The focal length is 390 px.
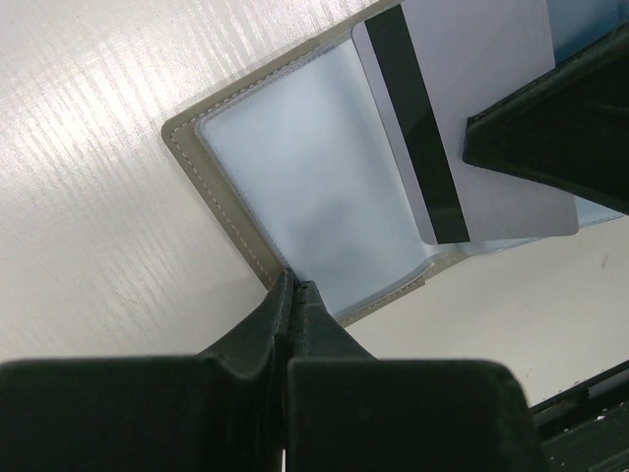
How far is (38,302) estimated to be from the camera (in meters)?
0.14

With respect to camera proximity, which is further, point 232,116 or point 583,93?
point 232,116

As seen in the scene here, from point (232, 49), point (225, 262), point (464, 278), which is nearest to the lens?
point (232, 49)

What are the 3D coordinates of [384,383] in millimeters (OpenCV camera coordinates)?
(6, 13, 32)

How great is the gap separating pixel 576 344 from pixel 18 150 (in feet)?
0.83

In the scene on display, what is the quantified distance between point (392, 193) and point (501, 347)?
10.0 cm

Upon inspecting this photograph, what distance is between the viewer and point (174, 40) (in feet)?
0.40

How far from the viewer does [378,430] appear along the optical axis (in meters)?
0.03

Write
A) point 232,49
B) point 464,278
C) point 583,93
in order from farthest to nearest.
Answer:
point 464,278
point 232,49
point 583,93

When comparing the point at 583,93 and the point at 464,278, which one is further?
the point at 464,278

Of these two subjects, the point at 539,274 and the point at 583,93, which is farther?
the point at 539,274

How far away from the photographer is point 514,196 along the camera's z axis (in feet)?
0.43

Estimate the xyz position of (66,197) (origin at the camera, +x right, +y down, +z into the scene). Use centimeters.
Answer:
(-8.4, -1.3, 13.1)

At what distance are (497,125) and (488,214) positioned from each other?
0.119ft

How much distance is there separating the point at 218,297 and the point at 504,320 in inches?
5.18

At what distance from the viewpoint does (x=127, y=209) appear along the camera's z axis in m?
0.14

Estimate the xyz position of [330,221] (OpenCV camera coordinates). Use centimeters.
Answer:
(0.6, -0.6, 14.8)

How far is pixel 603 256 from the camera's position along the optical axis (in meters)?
0.18

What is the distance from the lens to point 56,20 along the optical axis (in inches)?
4.48

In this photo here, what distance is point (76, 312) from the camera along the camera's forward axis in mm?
145

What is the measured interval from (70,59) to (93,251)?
63 millimetres

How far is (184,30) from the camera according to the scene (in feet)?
0.39
